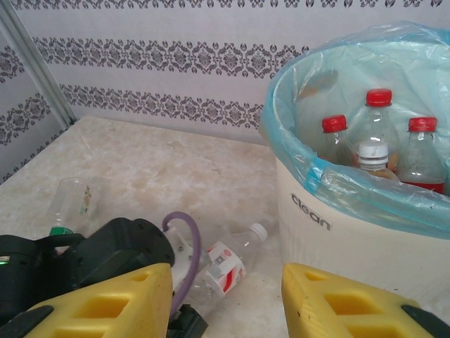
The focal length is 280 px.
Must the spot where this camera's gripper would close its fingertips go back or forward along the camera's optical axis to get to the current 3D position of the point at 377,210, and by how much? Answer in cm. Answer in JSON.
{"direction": "forward", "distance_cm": 9.3}

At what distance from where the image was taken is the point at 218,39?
55.2cm

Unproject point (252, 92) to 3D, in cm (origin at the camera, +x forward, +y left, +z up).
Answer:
(60.9, -5.9, 17.5)

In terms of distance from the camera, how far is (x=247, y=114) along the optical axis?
0.654m

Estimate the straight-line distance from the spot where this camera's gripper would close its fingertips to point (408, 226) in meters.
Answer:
0.150

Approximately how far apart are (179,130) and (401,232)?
2.121ft

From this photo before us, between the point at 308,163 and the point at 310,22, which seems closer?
the point at 308,163

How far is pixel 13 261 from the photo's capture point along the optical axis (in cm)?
20.8

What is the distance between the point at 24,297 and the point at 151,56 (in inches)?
22.32

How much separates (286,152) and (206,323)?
0.247 metres

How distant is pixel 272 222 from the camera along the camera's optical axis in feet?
1.722

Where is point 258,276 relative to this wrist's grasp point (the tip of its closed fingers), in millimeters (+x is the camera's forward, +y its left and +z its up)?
(361, -54, -136)

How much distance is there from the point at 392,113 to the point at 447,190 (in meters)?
0.120

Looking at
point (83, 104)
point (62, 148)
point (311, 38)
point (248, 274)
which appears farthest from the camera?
point (83, 104)

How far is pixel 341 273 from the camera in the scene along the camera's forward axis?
0.286m

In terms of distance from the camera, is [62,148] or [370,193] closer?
[370,193]

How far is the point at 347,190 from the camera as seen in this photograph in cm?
19.2

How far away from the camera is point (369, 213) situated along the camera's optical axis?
0.627ft

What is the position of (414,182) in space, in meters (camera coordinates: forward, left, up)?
(0.363, -0.250, -0.014)

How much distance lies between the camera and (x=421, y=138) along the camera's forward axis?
0.358 m

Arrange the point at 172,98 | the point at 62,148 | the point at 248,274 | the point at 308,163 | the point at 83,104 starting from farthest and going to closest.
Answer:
the point at 83,104
the point at 62,148
the point at 172,98
the point at 248,274
the point at 308,163

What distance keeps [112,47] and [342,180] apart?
2.155ft

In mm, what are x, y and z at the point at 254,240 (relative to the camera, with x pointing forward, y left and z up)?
(452, -47, -113)

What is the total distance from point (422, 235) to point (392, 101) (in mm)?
240

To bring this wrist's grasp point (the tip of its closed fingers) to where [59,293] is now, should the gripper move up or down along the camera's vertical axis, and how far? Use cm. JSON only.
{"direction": "down", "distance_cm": 6.4}

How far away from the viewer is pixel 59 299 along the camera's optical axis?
0.221 ft

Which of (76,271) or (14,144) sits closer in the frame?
(76,271)
